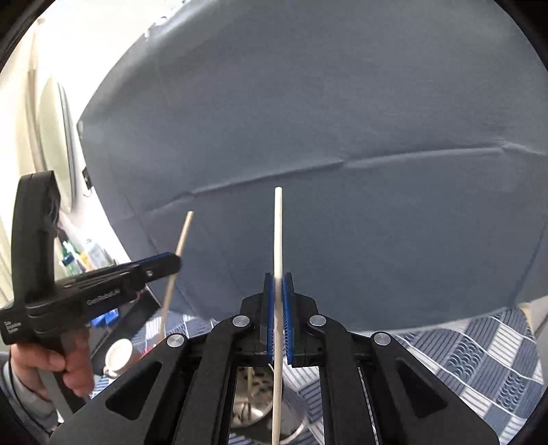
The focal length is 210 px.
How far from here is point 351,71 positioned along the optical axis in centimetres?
15.3

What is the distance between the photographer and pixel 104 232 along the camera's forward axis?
1.616ft

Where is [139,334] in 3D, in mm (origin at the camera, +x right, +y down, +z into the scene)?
(-395, 316, 471)

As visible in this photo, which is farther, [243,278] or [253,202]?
[243,278]

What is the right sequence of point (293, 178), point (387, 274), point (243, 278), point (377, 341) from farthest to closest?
point (243, 278)
point (387, 274)
point (293, 178)
point (377, 341)

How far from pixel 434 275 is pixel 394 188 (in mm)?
147

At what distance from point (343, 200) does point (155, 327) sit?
1.929ft

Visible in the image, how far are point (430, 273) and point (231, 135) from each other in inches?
12.39

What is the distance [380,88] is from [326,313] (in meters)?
0.330

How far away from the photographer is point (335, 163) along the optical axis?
0.675 feet

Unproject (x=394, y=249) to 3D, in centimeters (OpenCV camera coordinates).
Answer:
(15.0, 2.7, 22.9)

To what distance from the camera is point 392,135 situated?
17.0 cm

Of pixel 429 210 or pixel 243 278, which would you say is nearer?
pixel 429 210

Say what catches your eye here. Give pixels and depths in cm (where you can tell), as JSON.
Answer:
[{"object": "blue-and-white patterned tablecloth", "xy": [480, 359]}, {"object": "white cup", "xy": [118, 353], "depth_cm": 33.2}, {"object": "wooden chopstick", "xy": [180, 243]}, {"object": "white chopstick", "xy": [278, 233]}]

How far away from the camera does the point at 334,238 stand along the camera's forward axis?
251 mm

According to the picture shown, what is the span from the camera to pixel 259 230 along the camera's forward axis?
0.281 metres

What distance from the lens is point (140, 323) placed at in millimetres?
503

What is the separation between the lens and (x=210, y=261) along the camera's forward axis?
0.351 meters
